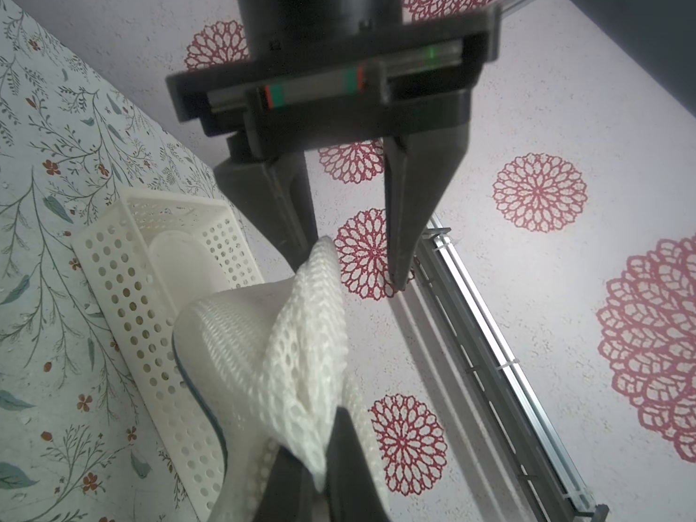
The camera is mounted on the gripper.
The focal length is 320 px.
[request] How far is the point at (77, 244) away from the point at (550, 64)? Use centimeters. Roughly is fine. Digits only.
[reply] 96
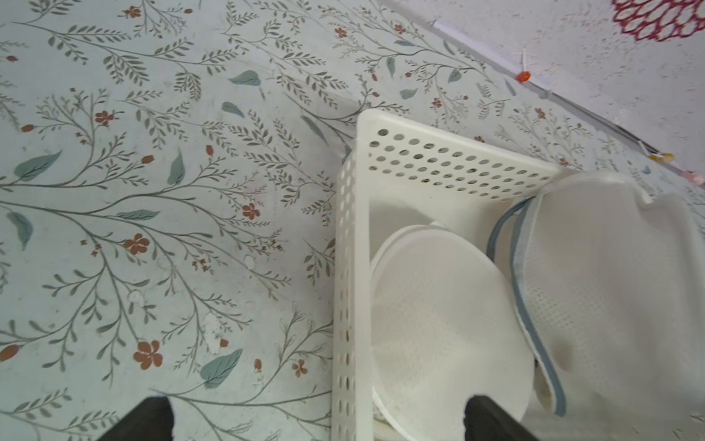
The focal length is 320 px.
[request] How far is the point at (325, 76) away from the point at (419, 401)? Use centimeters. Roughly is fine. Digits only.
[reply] 31
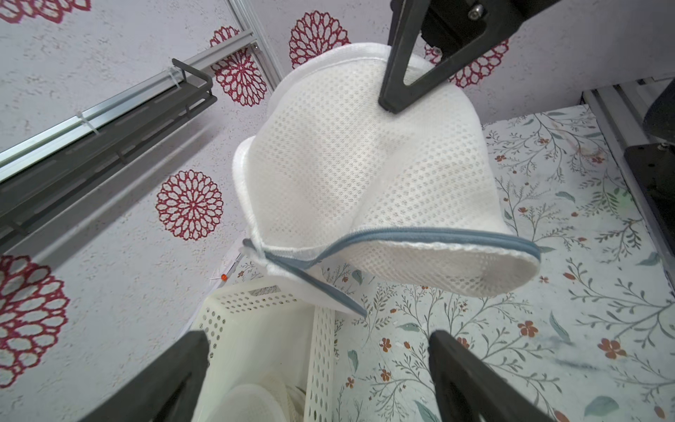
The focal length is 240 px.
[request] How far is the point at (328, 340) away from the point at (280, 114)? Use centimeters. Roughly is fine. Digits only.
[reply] 30
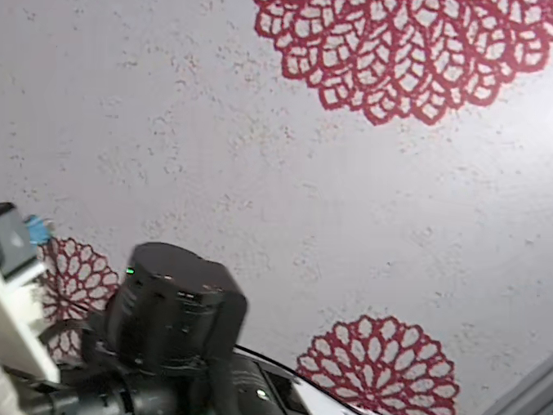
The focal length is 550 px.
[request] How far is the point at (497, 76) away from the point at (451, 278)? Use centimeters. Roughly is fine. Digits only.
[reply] 22
